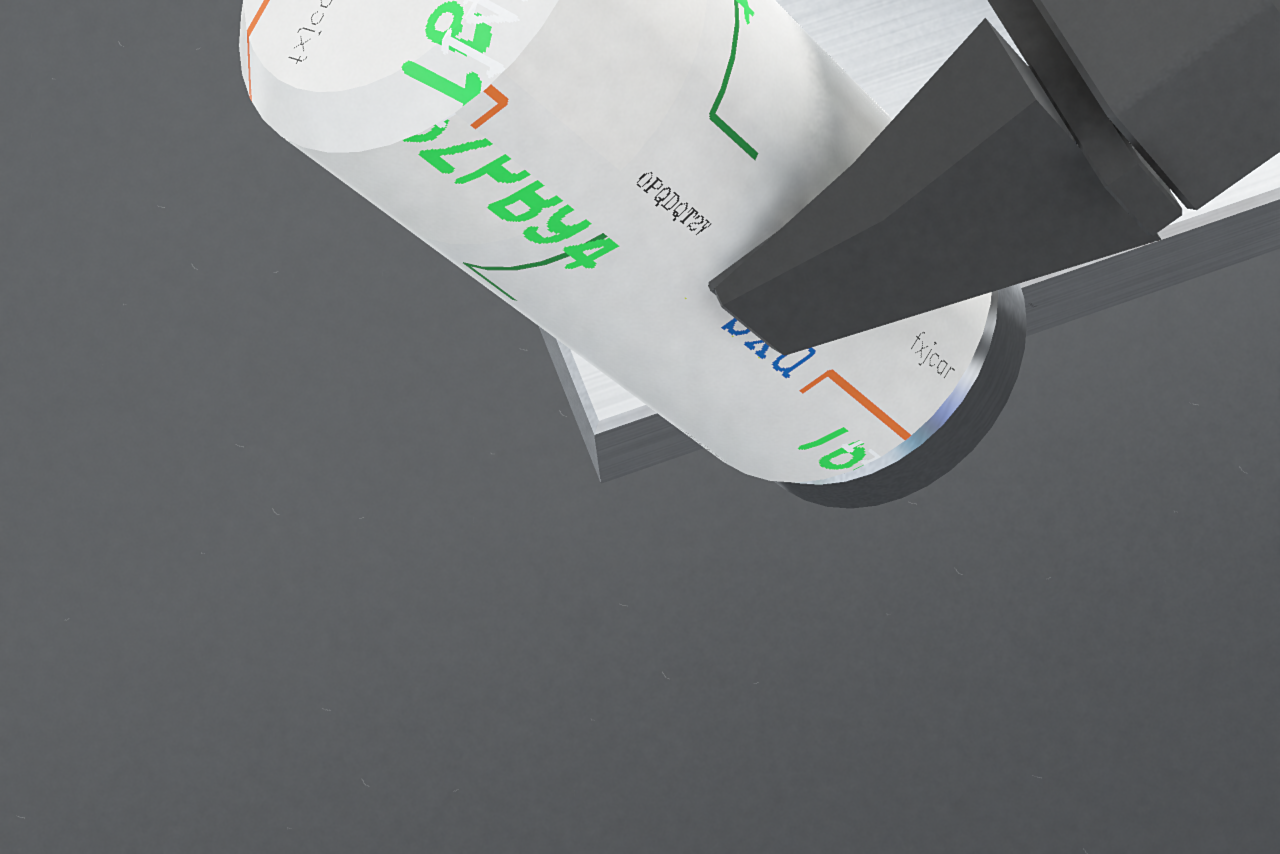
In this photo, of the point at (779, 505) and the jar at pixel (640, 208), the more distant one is the point at (779, 505).
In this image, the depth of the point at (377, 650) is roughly 133 cm.
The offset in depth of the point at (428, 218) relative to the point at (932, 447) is -7 cm.
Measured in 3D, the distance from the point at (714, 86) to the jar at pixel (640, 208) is 2 cm.
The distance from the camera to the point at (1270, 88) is 36 cm.
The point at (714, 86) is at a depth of 37 cm.
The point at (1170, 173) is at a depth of 37 cm.
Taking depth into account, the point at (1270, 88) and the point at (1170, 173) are 2 cm apart.
